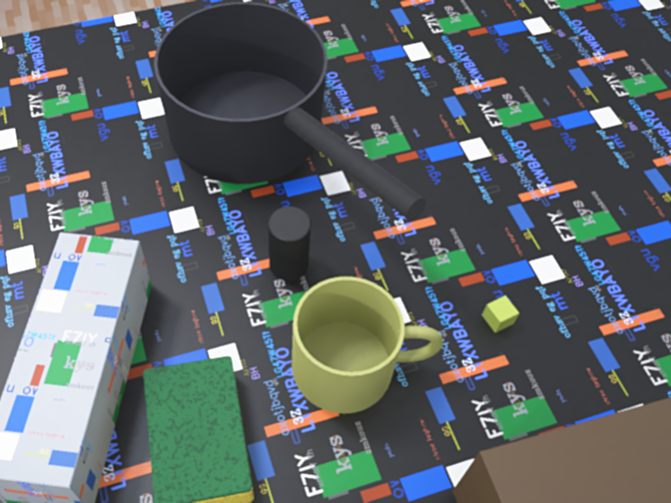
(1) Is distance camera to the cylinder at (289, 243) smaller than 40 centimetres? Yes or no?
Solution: No.
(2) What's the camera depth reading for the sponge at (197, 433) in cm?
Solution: Roughly 57.2 centimetres.
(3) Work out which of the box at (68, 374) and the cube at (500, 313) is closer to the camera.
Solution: Looks like the box.
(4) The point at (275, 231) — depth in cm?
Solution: I'd estimate 64.2 centimetres.
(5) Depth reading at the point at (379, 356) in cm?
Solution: The depth is 65.4 centimetres.
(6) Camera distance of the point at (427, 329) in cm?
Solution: It's 60.0 centimetres away.
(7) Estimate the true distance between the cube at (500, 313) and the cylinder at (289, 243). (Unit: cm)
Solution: Just about 19.9 centimetres.
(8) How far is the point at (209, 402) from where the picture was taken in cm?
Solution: The point at (209, 402) sits about 58.7 centimetres away.
